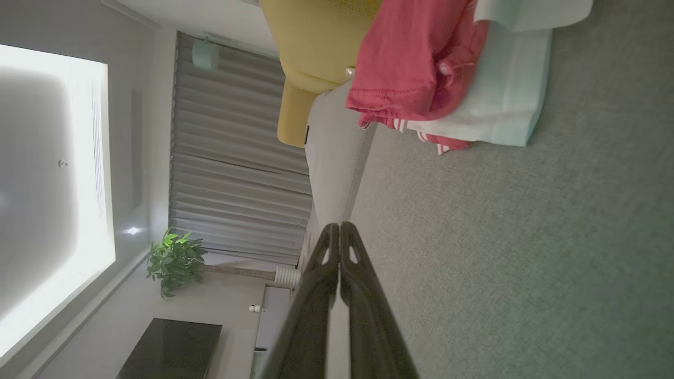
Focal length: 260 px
What's the z-distance of the spot at [533, 359] from the camera in cm? Answer in JSON. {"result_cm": 11.9}
Compute the depth of the spot at [117, 180] in camera coordinates. Give it in cm. Answer in JSON. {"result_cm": 294.5}
Work out how far the spot at [74, 271] is from the camera's viewpoint. Give it in cm. Answer in JSON. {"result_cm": 257.5}
Compared to the spot at [331, 122], how much farther from the lens is the spot at [155, 222] in cm? Answer in JSON. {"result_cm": 284.6}
Based on this photo, what's the distance between the spot at [155, 222] and the spot at [465, 291] in cm? Answer in JSON. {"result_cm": 463.2}
